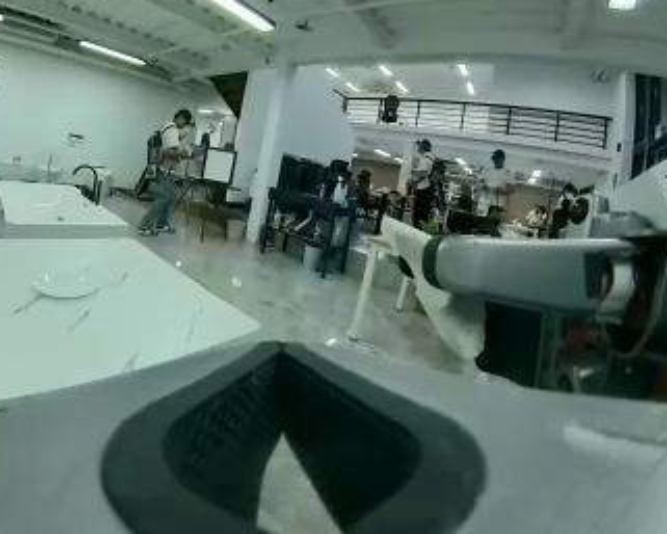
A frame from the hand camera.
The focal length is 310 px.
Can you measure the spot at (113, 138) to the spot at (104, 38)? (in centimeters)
Around 173.7 cm.

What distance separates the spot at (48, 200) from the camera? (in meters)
Estimated at 2.085 m.

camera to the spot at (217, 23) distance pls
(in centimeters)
It's roughly 297.7 cm from the lens.

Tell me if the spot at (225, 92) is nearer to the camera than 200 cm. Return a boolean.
false

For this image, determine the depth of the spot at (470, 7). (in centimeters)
Close to 223.7 cm.

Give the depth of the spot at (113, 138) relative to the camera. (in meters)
Looks like 4.246 m.

